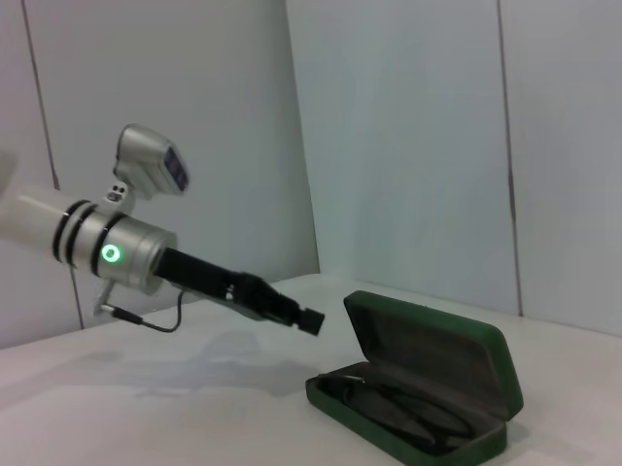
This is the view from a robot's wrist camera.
What's the depth to the surface at x=13, y=411?
51.9 centimeters
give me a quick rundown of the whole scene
A white and silver robot arm with a black tool at its end reaches in from the left over a white table. To the right, an open green case with a dark lining has a pair of dark glasses inside. Pale wall panels with visible seams stand behind the table.
How far into the scene is the pale panelled wall at x=408, y=146, counting from the camera?
72.9 centimeters
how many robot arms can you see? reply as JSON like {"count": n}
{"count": 1}
What distance is the surface at x=411, y=331 from the camera at?
41.9 centimeters
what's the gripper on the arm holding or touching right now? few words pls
Nothing, as far as visible.
